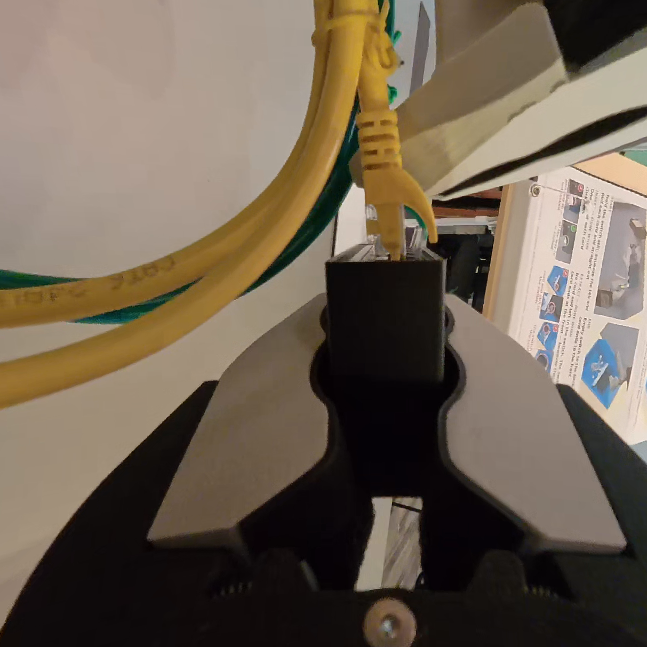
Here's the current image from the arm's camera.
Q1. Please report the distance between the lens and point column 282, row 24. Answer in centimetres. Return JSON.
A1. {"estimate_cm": 31.2}

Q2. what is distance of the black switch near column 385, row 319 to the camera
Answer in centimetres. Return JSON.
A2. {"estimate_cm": 8.5}

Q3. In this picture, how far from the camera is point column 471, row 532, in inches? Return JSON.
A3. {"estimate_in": 2.6}

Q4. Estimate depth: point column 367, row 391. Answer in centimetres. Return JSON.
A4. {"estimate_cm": 8.9}

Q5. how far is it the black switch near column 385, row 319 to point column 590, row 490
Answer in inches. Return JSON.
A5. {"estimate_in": 1.8}

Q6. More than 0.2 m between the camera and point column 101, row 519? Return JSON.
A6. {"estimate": false}

